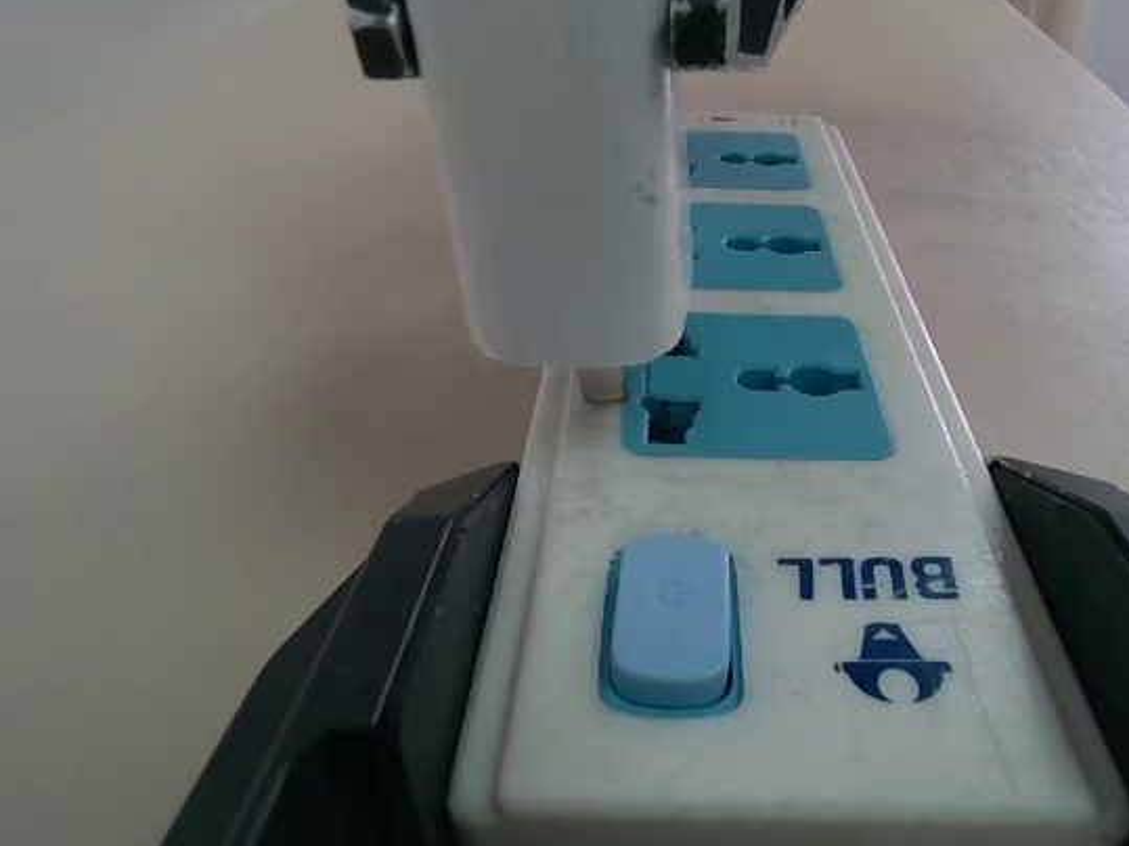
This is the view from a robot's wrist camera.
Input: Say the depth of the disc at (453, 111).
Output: I can't find the disc in this picture.
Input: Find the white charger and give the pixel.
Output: (556, 145)
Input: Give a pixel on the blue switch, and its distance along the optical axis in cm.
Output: (669, 620), 7.6 cm
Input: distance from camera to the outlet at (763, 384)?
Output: Somewhere near 11.5 cm.
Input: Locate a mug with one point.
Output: I can't find the mug in this picture.
